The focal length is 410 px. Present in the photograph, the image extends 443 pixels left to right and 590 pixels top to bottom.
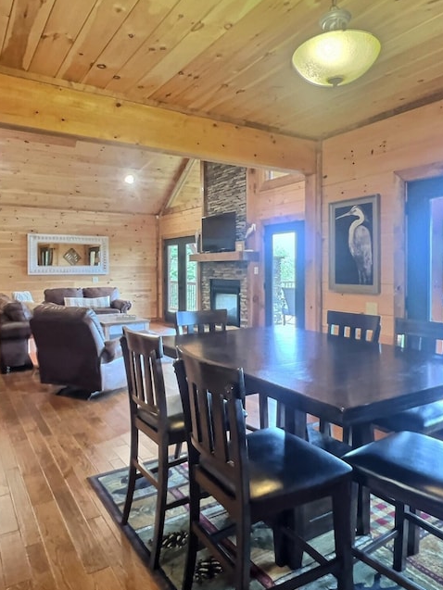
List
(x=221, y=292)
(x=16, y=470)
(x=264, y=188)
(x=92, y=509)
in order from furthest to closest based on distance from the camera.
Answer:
(x=221, y=292), (x=264, y=188), (x=16, y=470), (x=92, y=509)

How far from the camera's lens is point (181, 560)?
199 cm

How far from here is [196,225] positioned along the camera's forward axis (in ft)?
29.4

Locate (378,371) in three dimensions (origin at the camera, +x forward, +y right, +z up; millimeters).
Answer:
(1870, 694, -337)

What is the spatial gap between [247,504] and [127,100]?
2701 millimetres

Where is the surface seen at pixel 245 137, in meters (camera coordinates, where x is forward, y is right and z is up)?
(3.52, 0.20, 1.36)

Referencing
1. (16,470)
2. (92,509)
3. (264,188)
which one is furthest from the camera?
(264,188)

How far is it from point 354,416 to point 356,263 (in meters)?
2.46

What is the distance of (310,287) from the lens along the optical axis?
4090 mm

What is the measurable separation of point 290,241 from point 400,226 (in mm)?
2973

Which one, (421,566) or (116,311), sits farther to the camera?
(116,311)

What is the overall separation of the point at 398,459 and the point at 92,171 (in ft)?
27.2

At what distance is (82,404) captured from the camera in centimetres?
418

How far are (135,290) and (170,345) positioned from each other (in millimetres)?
8133

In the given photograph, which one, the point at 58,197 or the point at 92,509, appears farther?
the point at 58,197

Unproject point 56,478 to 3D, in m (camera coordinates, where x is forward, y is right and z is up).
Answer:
(2.72, -1.08, -1.20)

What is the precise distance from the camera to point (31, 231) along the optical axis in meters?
8.98

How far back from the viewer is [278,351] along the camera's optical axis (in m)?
2.36

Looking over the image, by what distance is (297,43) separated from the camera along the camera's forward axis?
7.46 ft

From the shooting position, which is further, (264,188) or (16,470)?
(264,188)

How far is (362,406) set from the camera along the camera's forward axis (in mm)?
1424

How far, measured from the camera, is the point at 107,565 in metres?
1.95

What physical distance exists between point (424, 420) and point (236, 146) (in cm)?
248
